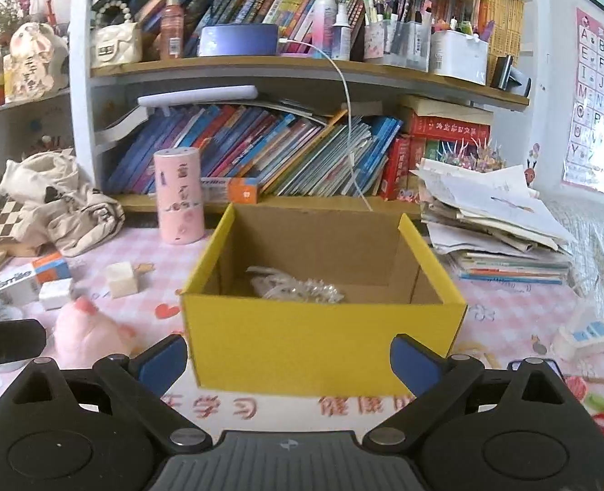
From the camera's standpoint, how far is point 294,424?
0.283 metres

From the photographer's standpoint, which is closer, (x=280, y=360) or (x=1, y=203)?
(x=280, y=360)

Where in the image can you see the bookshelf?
[253, 64]

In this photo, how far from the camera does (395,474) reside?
0.044m

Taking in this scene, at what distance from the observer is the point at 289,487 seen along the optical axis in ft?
0.139

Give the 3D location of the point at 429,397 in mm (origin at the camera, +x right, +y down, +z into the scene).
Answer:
(30, 34, 68)

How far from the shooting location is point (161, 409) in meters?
0.061

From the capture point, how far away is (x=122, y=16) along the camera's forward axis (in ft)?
1.605

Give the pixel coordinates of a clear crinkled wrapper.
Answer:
[298,291]

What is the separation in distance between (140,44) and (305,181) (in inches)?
17.93

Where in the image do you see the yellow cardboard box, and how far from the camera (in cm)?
(321, 341), 27.9 cm

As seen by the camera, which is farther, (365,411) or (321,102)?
(321,102)

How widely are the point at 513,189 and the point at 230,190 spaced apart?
2.000 feet

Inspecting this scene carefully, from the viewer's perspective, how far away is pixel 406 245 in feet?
1.394

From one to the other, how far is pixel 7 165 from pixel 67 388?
68.6 centimetres

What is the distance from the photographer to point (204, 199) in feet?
2.161

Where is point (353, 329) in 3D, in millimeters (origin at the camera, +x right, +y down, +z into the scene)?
(43, 69, 273)

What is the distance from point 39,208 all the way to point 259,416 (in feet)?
1.742

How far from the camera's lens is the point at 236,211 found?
450mm
